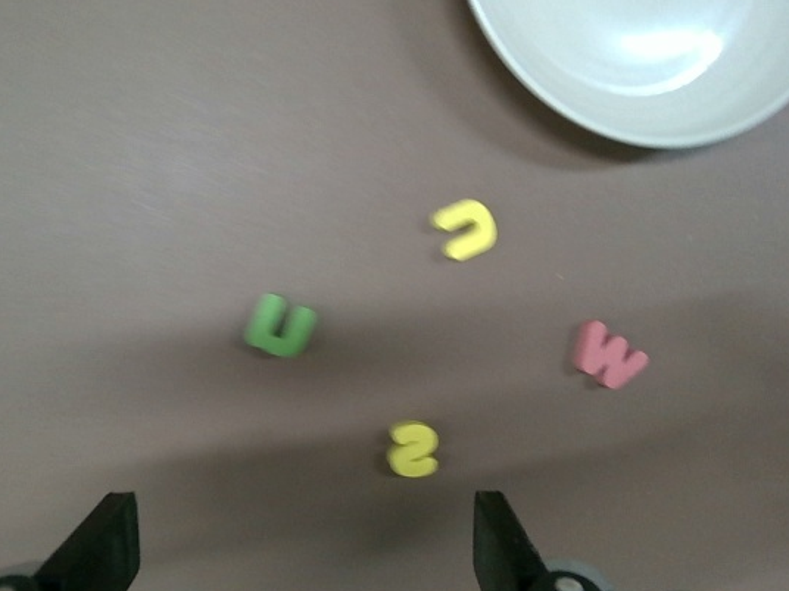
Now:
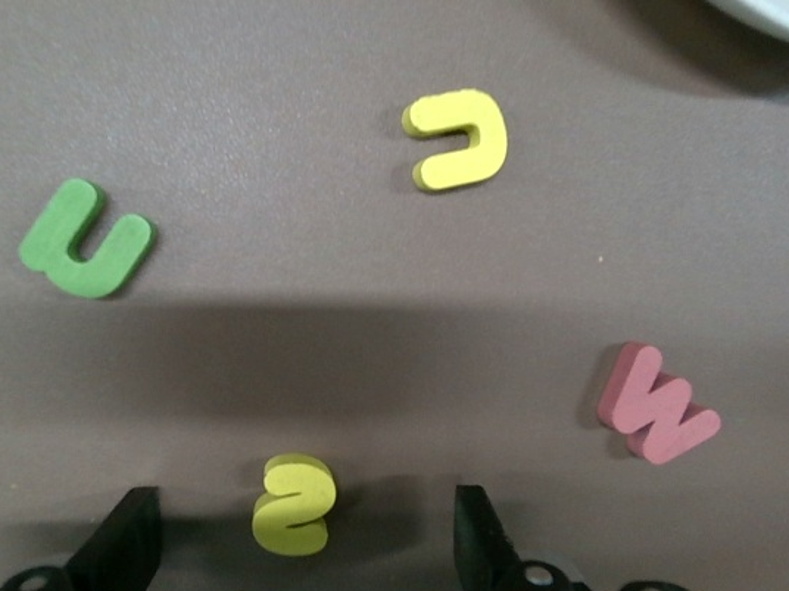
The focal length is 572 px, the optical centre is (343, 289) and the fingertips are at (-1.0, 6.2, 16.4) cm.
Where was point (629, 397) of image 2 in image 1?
[590, 352]
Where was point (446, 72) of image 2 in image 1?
[451, 190]
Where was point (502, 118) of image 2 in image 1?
[490, 214]
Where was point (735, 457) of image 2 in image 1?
[662, 376]
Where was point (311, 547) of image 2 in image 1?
[426, 471]
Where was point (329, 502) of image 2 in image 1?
[434, 444]
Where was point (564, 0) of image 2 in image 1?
[509, 134]
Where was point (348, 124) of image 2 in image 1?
[402, 231]
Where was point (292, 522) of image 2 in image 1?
[413, 458]
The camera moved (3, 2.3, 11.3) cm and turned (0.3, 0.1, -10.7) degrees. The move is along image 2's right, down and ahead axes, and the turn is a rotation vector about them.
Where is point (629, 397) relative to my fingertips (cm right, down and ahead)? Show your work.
Match in image 1: (590, 352)
Lens distortion: small
Without the rotation = (590, 352) rotated by (-0.3, -0.1, 10.7) degrees = (573, 400)
Shift in x = 573 - 629 = -56 px
Pixels from centre = 573 - 343 = 230 px
Depth = (focal length * move right - pixels from centre * move ahead) / shift = (572 * 3 - 230 * 11.3) / (-56) = (1716 - 2599) / (-56) = -883 / (-56) = 15.8 cm
Right of the camera = (x - centre x) * depth / focal length = (629 - 343) * 15.8 / 572 = 7.9 cm
Down from the camera = (y - centre y) * depth / focal length = (397 - 289) * 15.8 / 572 = 3.0 cm
Offset = (right, down, depth) - fingertips = (7.9, 3.0, 15.8) - (-1.0, 6.2, 16.4) = (8.9, -3.2, -0.6) cm
Between the fingers? no
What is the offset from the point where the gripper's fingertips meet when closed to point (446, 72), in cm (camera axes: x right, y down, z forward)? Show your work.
Match in image 1: (451, 190)
Lens distortion: small
Without the rotation = (451, 190) rotated by (-0.3, -0.1, 10.7) degrees = (466, 215)
Shift in y = 215 - 72 = 143 px
Pixels from centre = 215 - 289 = -74 px
Depth = (focal length * move down - pixels from centre * move ahead) / shift = (572 * 2.3 - (-74) * 11.3) / 143 = (1315.6 - (-836.2)) / 143 = 2151.8 / 143 = 15.0 cm
Right of the camera = (x - centre x) * depth / focal length = (446 - 343) * 15.0 / 572 = 2.7 cm
Down from the camera = (y - centre y) * depth / focal length = (72 - 289) * 15.0 / 572 = -5.7 cm
Offset = (right, down, depth) - fingertips = (2.7, -5.7, 15.0) - (-1.0, 6.2, 16.4) = (3.7, -11.9, -1.4) cm
Between the fingers? no
